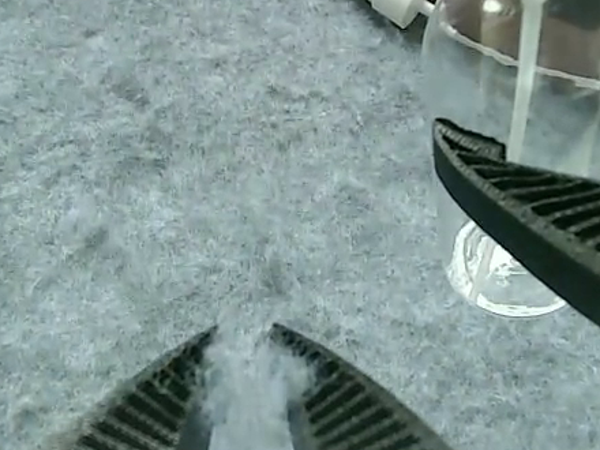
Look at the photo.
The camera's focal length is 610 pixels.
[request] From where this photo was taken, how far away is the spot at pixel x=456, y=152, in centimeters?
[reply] 11.8
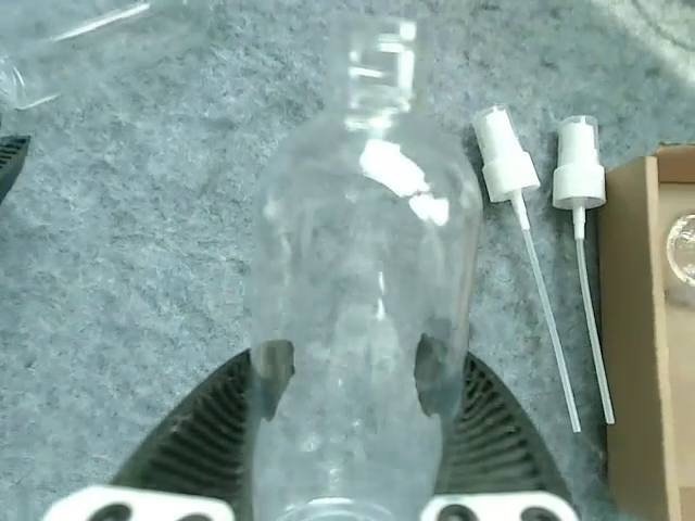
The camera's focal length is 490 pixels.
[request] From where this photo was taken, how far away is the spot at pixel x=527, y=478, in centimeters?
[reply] 9.3
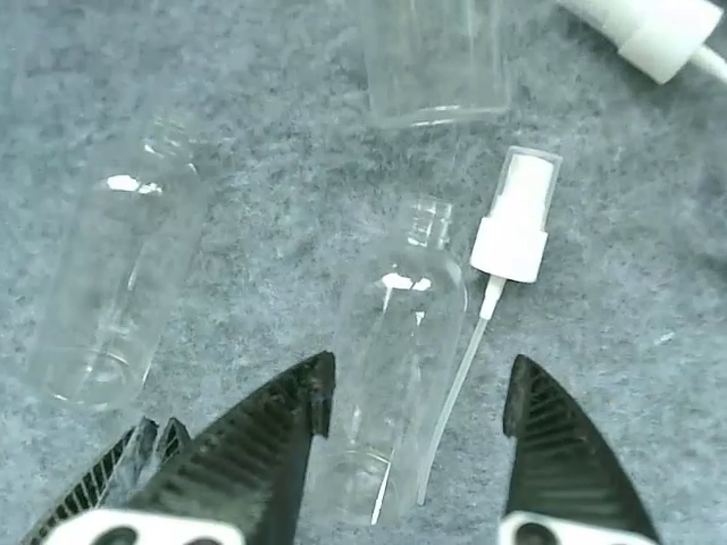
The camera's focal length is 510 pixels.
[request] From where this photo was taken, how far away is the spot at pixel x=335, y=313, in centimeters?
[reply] 19.7
